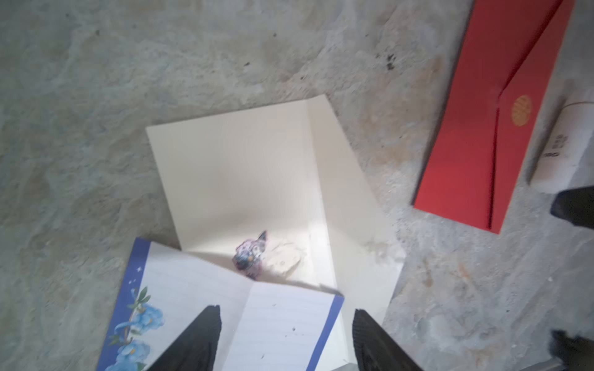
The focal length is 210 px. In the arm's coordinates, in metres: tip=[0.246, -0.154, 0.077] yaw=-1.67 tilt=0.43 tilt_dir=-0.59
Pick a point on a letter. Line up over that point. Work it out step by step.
Letter: pixel (257, 321)
Spot straight below the gripper: (265, 256)
Gap right in the image ≈ -0.008 m
Gap up in the image ≈ -0.045 m
Image right, in the arm's axes = (cos(yaw), sin(yaw)) = (cos(-1.67), sin(-1.67)) = (-0.099, -0.995)
Image up, in the arm's axes = (-sin(yaw), cos(yaw)) = (0.995, -0.099)
Move = gap right * image right + gap up * image up = -0.008 * (-0.099, -0.995) + (-0.045) * (0.995, -0.099) = (-0.044, 0.012) m
Target = tip + move = (0.246, -0.154) + (-0.044, 0.012) = (0.202, -0.142) m
Distance to move = sqrt((-0.044)^2 + 0.012^2) = 0.046 m
Lined up already (within 0.02 m)? 0.046 >= 0.02, so no
